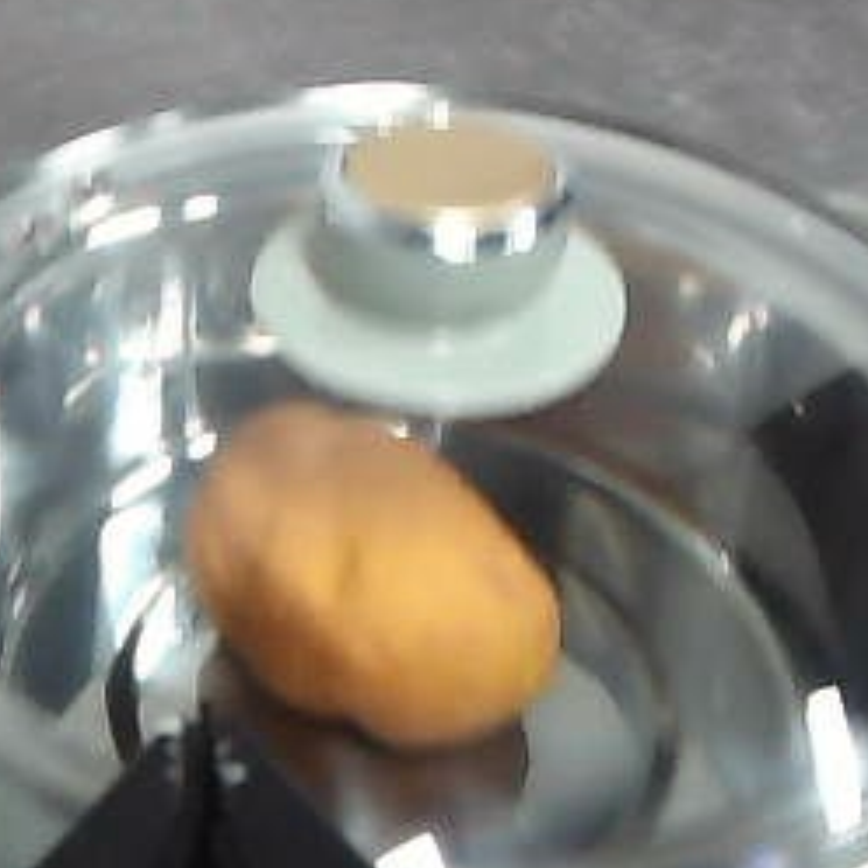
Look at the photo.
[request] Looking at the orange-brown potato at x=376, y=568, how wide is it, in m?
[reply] Maybe 0.084 m.
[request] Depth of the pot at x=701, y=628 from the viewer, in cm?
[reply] Looks like 39.5 cm.
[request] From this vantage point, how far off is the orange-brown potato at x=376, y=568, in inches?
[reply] About 12.1 in from the camera.
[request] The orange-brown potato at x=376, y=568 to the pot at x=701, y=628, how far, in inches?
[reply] I'd say 5.0 in.
